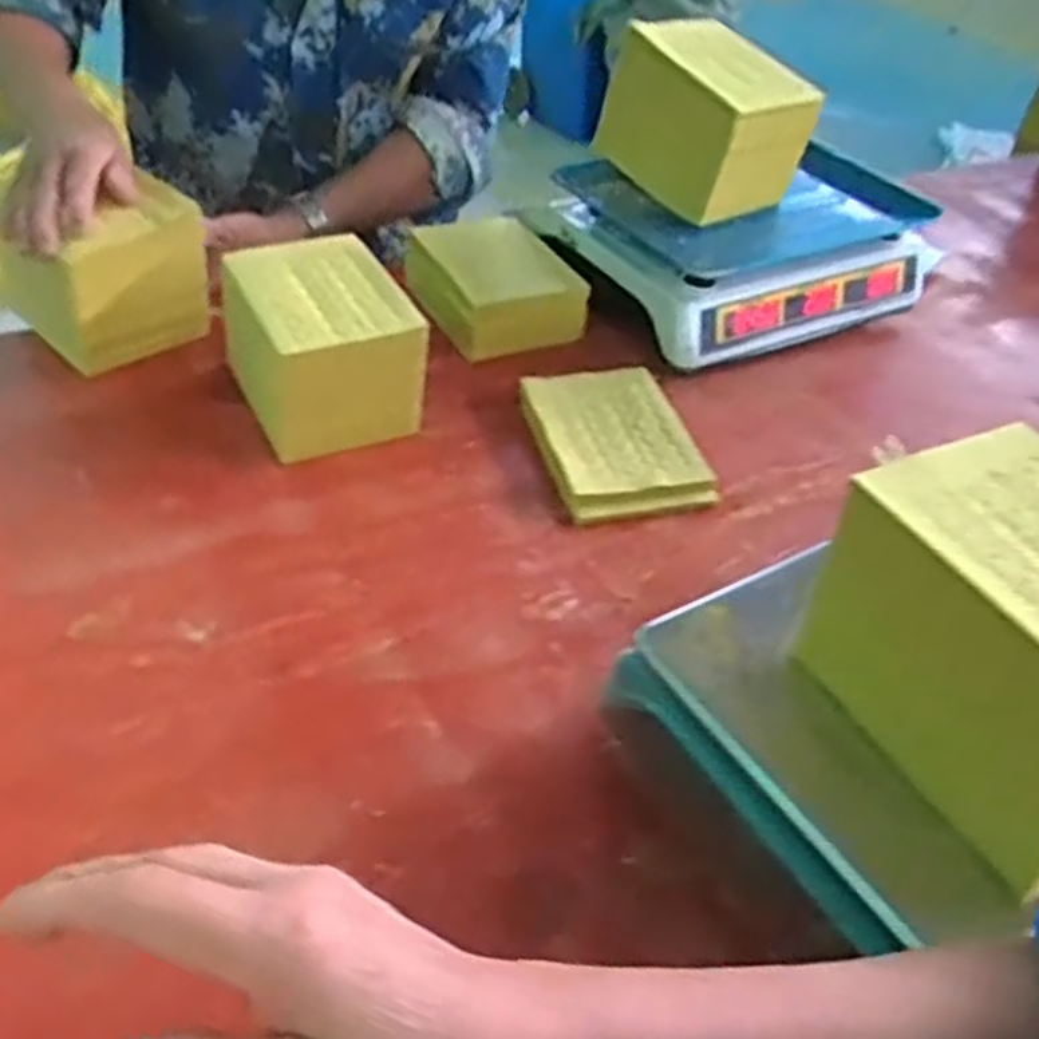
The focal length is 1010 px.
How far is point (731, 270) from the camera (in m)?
1.01
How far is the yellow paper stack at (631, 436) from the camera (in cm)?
84.9
